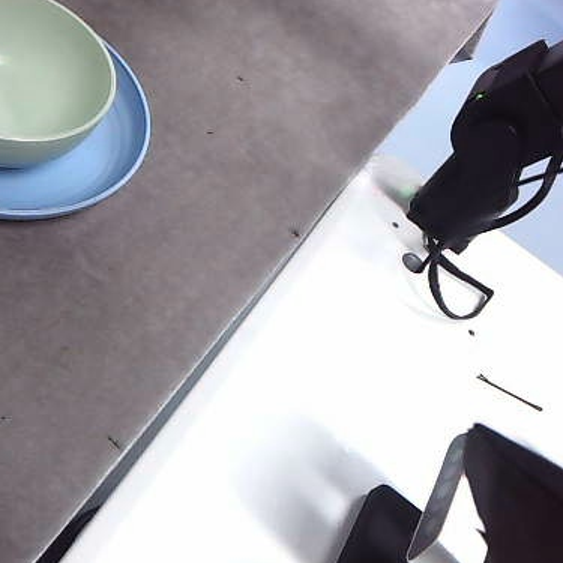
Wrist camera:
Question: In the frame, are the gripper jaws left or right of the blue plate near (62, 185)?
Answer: Right

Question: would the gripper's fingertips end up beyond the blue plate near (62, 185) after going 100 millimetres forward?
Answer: No

